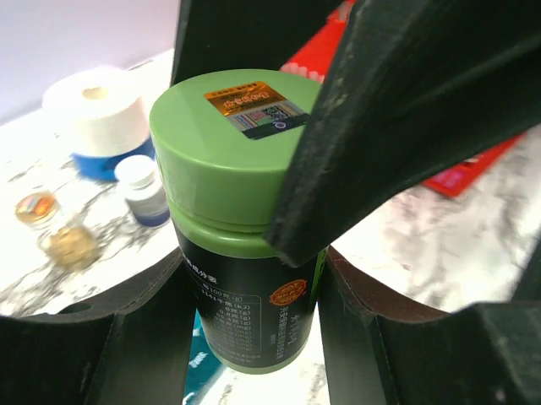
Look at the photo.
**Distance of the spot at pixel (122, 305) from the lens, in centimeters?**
7.8cm

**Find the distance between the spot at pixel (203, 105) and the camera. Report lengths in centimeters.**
8.0cm

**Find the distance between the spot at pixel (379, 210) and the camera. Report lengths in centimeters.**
44.5cm

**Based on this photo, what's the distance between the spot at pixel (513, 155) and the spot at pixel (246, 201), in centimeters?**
60.0cm

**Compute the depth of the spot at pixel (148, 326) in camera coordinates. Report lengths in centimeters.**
8.2cm

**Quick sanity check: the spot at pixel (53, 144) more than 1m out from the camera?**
no

